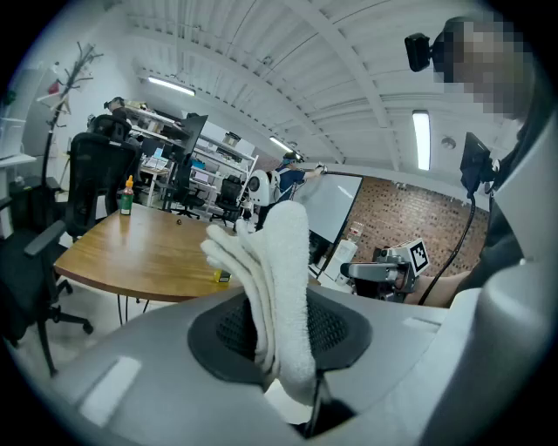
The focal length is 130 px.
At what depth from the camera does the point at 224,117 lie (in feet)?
10.339

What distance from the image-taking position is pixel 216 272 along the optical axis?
0.399 metres

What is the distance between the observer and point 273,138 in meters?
3.129

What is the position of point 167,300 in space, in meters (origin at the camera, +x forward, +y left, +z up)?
(0.250, 0.289, -0.206)

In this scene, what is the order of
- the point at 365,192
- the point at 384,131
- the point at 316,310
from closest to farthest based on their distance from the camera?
the point at 316,310, the point at 384,131, the point at 365,192

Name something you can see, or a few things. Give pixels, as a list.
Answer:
- cloth (275, 280)

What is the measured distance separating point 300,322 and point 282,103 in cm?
312.6

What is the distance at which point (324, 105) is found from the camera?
6.192 feet

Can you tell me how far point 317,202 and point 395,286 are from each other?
1721 millimetres

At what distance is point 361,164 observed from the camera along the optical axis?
3029 mm

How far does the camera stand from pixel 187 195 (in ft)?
6.757

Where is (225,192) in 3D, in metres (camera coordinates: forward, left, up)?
(3.096, 1.336, 0.742)

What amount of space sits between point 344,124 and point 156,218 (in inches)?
125.25

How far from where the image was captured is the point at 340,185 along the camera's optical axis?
1612 millimetres

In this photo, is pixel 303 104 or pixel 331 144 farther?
pixel 331 144

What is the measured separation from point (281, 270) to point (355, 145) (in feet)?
11.804

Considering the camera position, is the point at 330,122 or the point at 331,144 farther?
the point at 331,144

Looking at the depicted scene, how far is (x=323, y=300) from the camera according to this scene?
74 millimetres
